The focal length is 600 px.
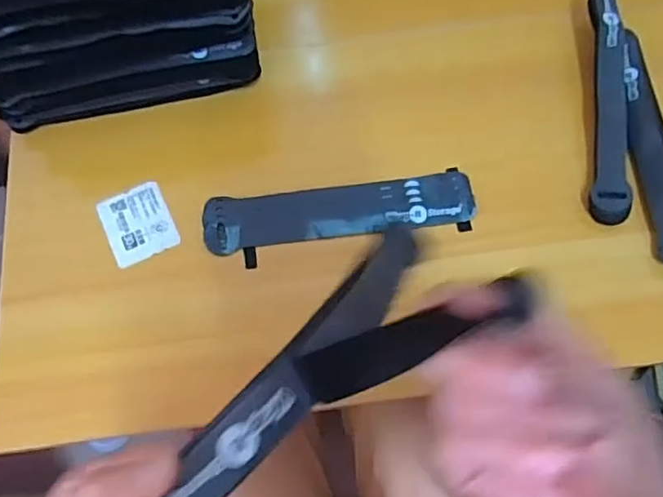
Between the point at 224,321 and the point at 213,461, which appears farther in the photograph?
the point at 224,321

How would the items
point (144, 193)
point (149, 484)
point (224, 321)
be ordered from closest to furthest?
1. point (149, 484)
2. point (224, 321)
3. point (144, 193)

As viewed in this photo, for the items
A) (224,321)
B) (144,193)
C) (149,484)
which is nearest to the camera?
(149,484)

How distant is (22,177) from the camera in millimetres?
480

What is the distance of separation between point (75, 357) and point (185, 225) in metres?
0.121

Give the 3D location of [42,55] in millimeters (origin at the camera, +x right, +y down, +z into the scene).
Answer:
(-207, -138, 425)

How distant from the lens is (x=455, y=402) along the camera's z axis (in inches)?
7.94

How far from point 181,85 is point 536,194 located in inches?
11.39

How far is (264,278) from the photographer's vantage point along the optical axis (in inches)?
17.11

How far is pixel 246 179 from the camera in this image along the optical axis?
47.5 cm

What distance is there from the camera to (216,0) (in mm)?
422

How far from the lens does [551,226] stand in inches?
17.63

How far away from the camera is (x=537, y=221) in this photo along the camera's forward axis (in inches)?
17.68

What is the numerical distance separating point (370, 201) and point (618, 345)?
0.204 metres

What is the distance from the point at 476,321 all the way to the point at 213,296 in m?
0.260

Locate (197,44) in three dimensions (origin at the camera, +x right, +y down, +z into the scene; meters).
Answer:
(-0.100, -0.151, 0.442)

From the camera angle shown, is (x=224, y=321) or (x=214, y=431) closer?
(x=214, y=431)

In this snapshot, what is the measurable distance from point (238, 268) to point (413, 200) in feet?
0.461

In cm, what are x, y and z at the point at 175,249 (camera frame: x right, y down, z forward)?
(-11.6, 0.1, 44.2)

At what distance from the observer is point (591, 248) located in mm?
440

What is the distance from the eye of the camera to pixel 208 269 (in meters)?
0.433

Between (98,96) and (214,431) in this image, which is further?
(98,96)

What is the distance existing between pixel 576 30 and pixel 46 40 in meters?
0.417
